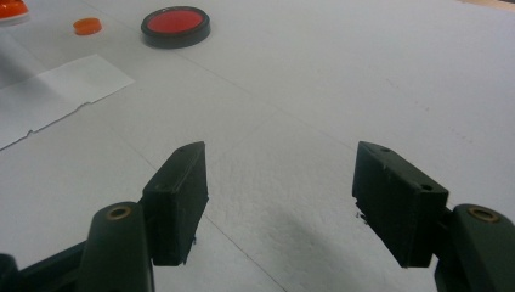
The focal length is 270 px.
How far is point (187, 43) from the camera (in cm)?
25.9
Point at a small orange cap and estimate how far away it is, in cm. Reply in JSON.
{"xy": [88, 27], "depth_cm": 27.6}
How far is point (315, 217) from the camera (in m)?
0.138
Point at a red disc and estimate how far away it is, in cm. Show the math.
Position in the image: (174, 21)
Endpoints: (150, 21), (202, 21)
Size in pixels = 202 − 150 = 52 px
True size ≈ 5.5 cm
Distance = focal length × true size / size in pixels = 270 × 5.5 / 52 = 28.6 cm
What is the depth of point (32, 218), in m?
0.139
